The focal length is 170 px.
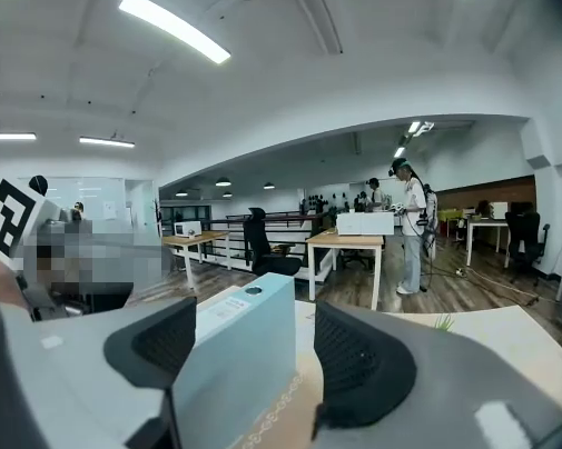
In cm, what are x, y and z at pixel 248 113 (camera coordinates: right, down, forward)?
(-51.8, -194.2, 256.2)

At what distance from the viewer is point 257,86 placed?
236.6 centimetres

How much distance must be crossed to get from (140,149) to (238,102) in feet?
10.850

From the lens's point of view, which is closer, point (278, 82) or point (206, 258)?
point (278, 82)

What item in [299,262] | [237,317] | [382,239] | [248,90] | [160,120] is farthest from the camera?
[160,120]

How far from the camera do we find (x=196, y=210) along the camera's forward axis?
538.9cm

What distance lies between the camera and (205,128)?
10.074 feet

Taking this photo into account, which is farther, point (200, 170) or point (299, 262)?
point (200, 170)

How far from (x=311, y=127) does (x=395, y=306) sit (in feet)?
8.049

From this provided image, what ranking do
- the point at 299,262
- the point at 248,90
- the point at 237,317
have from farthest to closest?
the point at 248,90
the point at 299,262
the point at 237,317

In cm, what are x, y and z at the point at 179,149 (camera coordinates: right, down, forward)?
(-255.9, -194.5, 358.7)

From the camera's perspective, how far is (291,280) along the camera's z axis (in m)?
0.294

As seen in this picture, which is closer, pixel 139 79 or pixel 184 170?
pixel 139 79

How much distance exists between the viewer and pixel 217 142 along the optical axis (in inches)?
117.14

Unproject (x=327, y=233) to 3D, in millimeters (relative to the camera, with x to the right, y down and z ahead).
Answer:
(614, 125, 2199)

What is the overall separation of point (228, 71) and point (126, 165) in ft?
11.906

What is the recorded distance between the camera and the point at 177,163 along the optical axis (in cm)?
369.9

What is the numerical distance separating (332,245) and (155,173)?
5.119 metres

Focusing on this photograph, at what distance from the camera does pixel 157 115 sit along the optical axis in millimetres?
2831

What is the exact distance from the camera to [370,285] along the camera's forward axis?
2.173 m

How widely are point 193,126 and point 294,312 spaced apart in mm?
4349

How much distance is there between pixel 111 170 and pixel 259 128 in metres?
4.000

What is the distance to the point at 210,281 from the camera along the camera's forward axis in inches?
100.00
